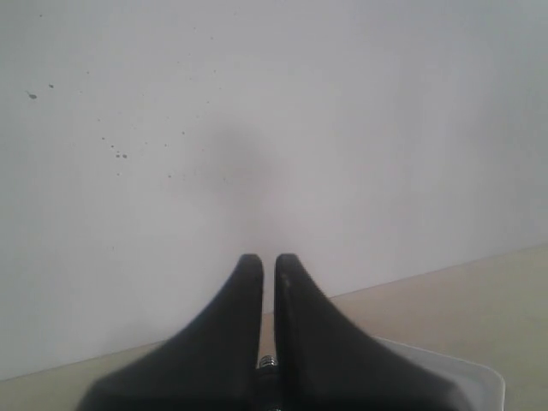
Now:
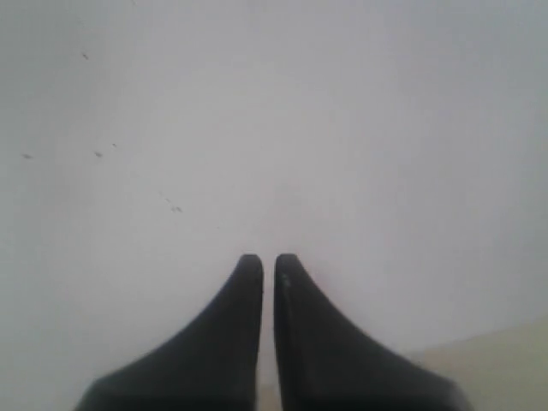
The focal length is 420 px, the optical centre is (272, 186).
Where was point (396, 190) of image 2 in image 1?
[360, 142]
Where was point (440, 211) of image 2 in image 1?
[402, 162]
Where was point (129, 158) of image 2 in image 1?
[77, 105]
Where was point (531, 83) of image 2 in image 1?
[496, 33]
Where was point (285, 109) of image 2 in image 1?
[247, 54]
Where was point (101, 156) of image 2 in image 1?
[44, 102]
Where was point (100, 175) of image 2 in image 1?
[45, 123]
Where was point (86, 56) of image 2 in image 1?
out of view
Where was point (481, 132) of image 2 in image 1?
[446, 83]
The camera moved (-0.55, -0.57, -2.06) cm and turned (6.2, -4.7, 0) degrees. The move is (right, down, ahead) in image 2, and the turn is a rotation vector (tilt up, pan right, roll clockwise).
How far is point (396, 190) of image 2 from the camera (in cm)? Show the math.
Match in image 1: (360, 142)
Lens distortion: small
With the camera's turn undone = (360, 142) rotated by (-6.2, 4.7, 0) degrees = (396, 187)
Disparity in y = 187 - 190 = -3 px, too small to triangulate
Estimated depth ≈ 73.5 cm
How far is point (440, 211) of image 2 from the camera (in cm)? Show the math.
Match in image 1: (402, 162)
Lens distortion: small
With the camera's turn undone = (402, 162) rotated by (-6.2, 4.7, 0) degrees = (441, 207)
Disparity in y = 207 - 211 = -4 px, too small to triangulate
Estimated depth ≈ 75.9 cm
